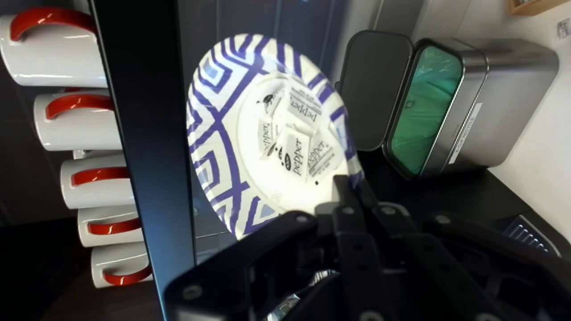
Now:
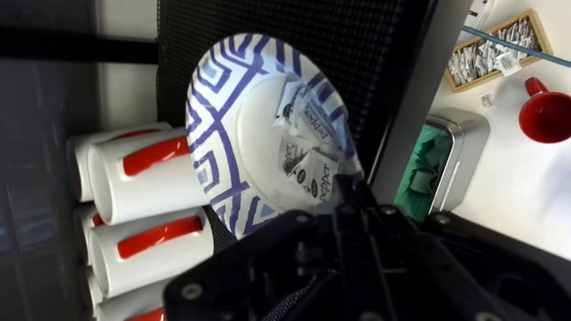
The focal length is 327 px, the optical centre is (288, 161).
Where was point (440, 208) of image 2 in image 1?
[449, 161]
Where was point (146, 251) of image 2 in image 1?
[66, 121]
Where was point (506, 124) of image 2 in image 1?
out of view
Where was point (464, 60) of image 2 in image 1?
out of view
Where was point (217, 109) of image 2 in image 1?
moved
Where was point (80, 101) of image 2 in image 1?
out of view
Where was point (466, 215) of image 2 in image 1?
[504, 179]
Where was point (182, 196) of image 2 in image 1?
[69, 72]
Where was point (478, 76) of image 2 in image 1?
out of view
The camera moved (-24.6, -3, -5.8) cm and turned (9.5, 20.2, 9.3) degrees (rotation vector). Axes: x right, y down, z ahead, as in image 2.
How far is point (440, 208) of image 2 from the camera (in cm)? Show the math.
Same point in image 1: (449, 161)
Lens distortion: small
Corrected for the turn = (449, 161) rotated by (-9.5, -20.2, -9.3) degrees = (326, 198)
Shift in x = 326 - 440 = -114 px
Pixels from centre = 326 - 288 = 38 px
Depth = (focal length · move right - pixels from centre · move ahead) / shift = (327 · (-24.6) - 38 · (-5.8)) / (-114) = (-8044.2 - (-220.4)) / (-114) = -7823.8 / (-114) = 68.6 cm
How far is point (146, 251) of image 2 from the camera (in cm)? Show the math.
Same point in image 1: (66, 121)
Lens distortion: small
Corrected for the turn = (66, 121) rotated by (-9.5, -20.2, -9.3) degrees = (-170, 235)
Shift in x = -170 - 146 = -316 px
Pixels from centre = -170 - 288 = -458 px
Depth = (focal length · move right - pixels from centre · move ahead) / shift = (327 · (-24.6) - (-458) · (-5.8)) / (-316) = (-8044.2 - 2656.4) / (-316) = -10700.6 / (-316) = 33.9 cm
